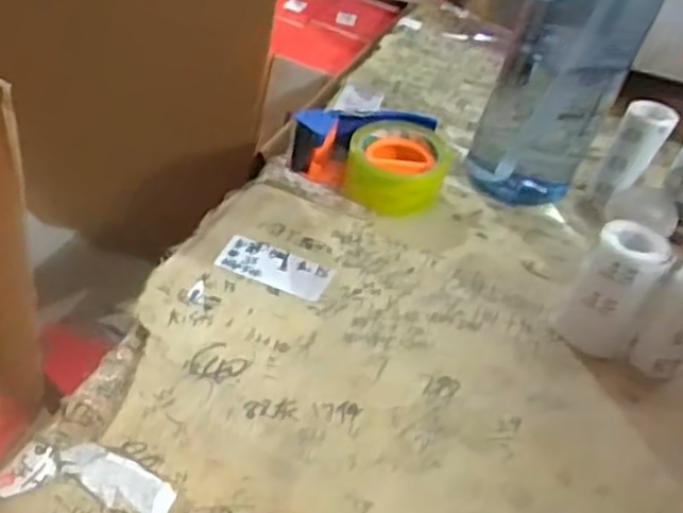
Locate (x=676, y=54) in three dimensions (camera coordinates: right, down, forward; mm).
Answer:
(388, -235, 1052)

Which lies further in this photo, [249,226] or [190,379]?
[249,226]

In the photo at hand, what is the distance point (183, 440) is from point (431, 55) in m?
0.81

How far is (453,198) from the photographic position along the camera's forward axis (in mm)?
863

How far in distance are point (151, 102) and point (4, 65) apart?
0.23m

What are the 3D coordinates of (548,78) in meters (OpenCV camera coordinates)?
(0.196, -0.172, 0.839)

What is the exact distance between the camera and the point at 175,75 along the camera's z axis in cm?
118.0

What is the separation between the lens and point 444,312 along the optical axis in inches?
27.94

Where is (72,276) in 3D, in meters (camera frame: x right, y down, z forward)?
(-0.415, 0.029, 1.115)

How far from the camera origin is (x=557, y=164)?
86.9 cm

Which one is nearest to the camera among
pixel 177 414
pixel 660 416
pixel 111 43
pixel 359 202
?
pixel 177 414

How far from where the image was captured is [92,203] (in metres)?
1.21

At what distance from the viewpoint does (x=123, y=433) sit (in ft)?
1.72

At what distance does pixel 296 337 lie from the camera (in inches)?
25.43

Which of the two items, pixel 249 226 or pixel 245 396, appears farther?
pixel 249 226

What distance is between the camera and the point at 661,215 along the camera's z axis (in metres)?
0.85

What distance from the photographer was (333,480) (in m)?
0.54

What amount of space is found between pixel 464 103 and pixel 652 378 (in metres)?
0.49

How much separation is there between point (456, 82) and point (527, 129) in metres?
0.28

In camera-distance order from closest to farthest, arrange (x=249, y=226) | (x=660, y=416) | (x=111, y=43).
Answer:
(x=660, y=416)
(x=249, y=226)
(x=111, y=43)

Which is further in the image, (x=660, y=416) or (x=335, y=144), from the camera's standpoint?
(x=335, y=144)

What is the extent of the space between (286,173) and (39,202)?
21.96 inches

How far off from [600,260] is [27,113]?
884mm
